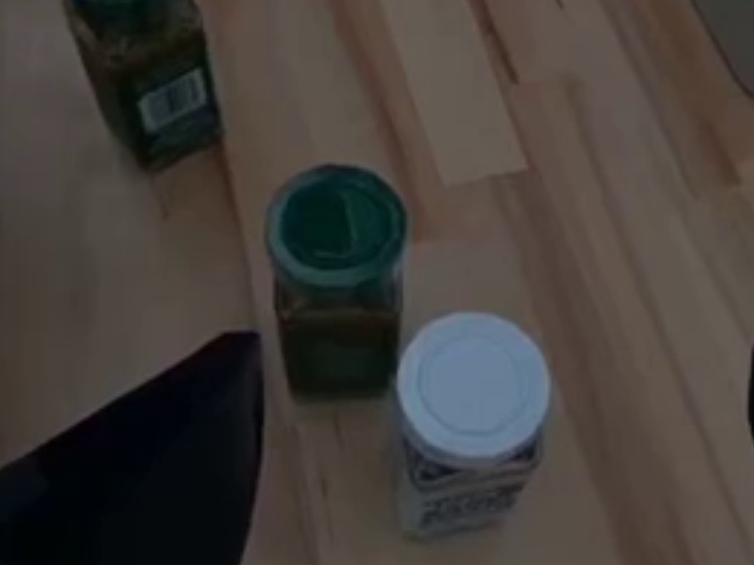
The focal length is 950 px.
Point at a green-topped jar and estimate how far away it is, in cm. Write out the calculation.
Location: (340, 215)
Opposite edges: (276, 282), (401, 282)
Apparent size = 401 - 276 = 125 px
Physical size ≈ 3.9 cm
Depth = focal length * physical size / apparent size = 950 * 3.9 / 125 = 29.6 cm
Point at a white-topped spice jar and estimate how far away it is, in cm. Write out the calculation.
Location: (474, 369)
Opposite edges: (401, 425), (540, 425)
Apparent size = 540 - 401 = 139 px
Physical size ≈ 3.9 cm
Depth = focal length * physical size / apparent size = 950 * 3.9 / 139 = 26.7 cm
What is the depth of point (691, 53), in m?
0.488
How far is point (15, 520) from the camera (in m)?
0.065
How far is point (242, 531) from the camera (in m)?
0.098
